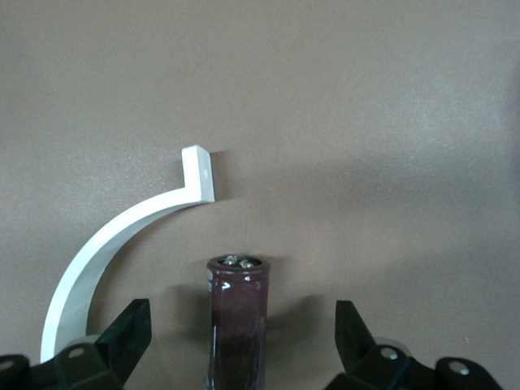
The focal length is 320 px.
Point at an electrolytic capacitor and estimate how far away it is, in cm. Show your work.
Location: (237, 309)
Opposite edges: (210, 321), (266, 322)
Apparent span = sqrt((266 - 210)**2 + (322 - 321)**2) = 56 px
Real span ~ 2.5 cm
Distance = focal length * real span / apparent span = 320 * 2.5 / 56 = 14.3 cm
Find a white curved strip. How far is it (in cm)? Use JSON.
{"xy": [109, 238], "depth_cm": 14.1}
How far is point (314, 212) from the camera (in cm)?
16.2
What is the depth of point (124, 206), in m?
0.17
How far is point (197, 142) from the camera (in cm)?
16.2
